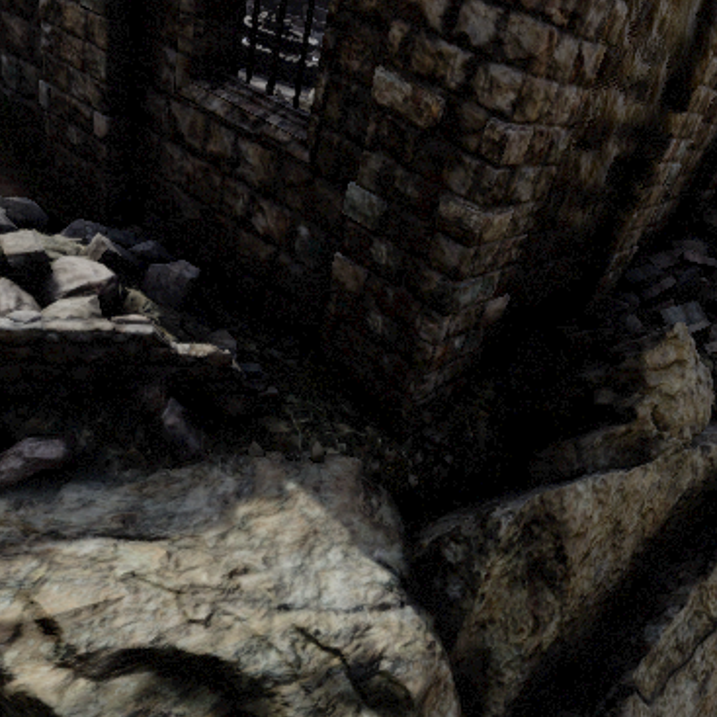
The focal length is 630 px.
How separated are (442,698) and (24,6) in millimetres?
9709

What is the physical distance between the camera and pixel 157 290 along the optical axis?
267 inches

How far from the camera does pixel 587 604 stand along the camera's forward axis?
20.6ft

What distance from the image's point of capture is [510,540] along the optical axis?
534 centimetres

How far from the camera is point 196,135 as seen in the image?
7708 mm

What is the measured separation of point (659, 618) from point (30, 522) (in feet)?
20.9

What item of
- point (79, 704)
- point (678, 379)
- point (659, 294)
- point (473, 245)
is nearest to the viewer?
point (79, 704)

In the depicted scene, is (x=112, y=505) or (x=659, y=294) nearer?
(x=112, y=505)

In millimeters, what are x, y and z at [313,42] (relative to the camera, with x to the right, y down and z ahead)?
(-966, -7429, 16294)

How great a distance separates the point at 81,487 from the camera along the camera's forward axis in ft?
16.5

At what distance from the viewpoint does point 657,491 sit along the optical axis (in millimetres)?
6935

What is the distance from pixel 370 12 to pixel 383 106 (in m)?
0.94

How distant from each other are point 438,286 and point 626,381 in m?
2.74

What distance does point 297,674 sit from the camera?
4.14 m

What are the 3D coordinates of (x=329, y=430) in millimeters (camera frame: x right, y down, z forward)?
(-274, 775, 6344)

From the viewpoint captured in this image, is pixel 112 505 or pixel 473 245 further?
pixel 473 245

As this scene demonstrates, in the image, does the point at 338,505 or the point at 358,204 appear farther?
the point at 358,204

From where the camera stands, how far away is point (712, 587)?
6990mm

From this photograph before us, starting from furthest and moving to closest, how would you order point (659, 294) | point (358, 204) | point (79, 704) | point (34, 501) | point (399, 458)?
point (659, 294), point (399, 458), point (358, 204), point (34, 501), point (79, 704)

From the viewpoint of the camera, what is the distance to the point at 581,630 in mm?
6308

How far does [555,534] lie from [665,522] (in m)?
2.80

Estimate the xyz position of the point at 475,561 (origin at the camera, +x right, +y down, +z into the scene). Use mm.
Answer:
(1049, 1824, 5288)

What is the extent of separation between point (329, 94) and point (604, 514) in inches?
194
